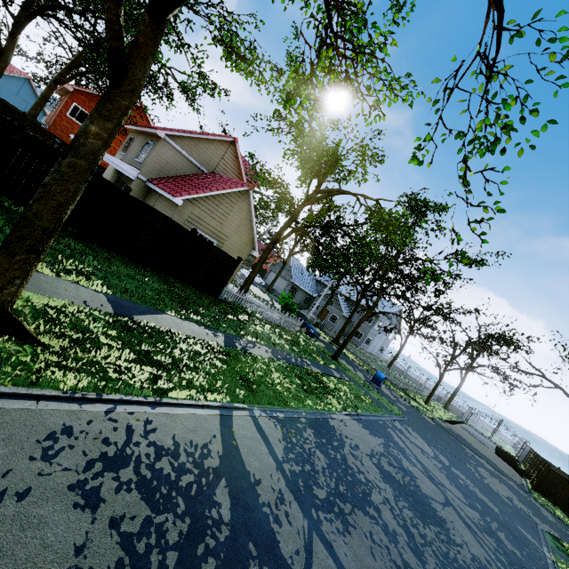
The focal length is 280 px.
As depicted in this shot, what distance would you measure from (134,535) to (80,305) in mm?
4965

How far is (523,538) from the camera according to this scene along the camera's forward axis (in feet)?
33.9

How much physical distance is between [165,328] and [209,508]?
5.07 m

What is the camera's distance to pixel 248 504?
167 inches

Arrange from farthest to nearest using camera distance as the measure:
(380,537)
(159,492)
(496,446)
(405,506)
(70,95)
(496,446) → (70,95) → (405,506) → (380,537) → (159,492)

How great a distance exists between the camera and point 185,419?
17.0 feet

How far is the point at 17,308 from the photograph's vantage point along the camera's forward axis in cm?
499

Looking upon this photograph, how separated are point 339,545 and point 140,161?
71.7ft

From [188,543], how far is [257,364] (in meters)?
6.58

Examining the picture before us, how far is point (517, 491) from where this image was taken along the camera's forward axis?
1797 centimetres

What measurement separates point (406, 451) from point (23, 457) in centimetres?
1249

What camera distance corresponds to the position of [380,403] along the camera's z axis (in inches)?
673

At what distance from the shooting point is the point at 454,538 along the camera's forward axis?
7.17 metres

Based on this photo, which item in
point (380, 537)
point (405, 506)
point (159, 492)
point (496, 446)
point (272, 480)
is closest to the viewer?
point (159, 492)

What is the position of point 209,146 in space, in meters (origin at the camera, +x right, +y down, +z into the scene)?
(-5.36, -9.86, 20.30)

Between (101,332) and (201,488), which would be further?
(101,332)

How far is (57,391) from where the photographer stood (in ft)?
13.1

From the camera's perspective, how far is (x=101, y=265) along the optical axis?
29.3 feet

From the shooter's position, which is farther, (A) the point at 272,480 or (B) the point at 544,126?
(A) the point at 272,480

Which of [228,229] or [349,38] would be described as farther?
[228,229]

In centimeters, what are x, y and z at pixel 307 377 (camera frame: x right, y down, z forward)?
(96, 393, 1203)

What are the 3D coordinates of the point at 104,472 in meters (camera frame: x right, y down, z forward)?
(-2.15, 2.24, 3.39)

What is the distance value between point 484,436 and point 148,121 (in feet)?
195
